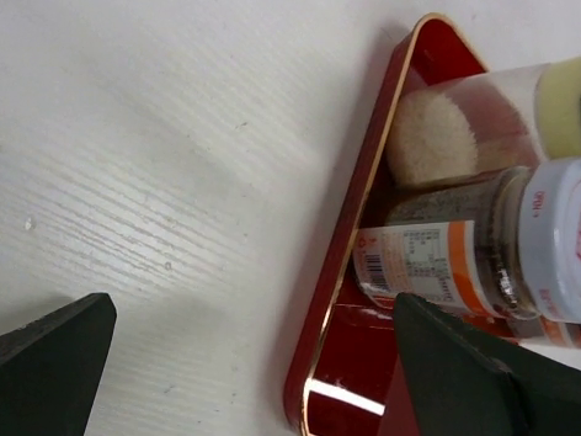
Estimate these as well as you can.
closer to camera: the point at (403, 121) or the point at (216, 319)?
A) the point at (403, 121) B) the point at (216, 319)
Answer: B) the point at (216, 319)
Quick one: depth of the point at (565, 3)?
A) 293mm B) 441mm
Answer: B) 441mm
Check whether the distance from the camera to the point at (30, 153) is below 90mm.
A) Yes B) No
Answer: B) No
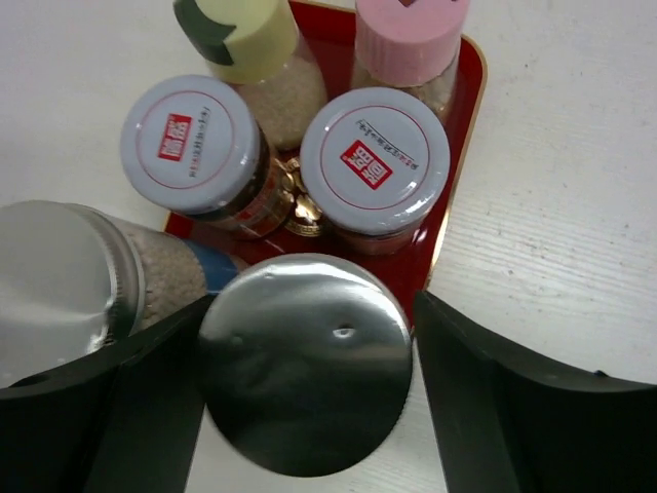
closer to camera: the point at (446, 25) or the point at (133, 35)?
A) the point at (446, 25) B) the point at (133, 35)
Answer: A) the point at (446, 25)
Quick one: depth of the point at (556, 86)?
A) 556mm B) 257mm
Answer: B) 257mm
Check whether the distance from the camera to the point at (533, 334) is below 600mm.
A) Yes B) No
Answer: A) Yes
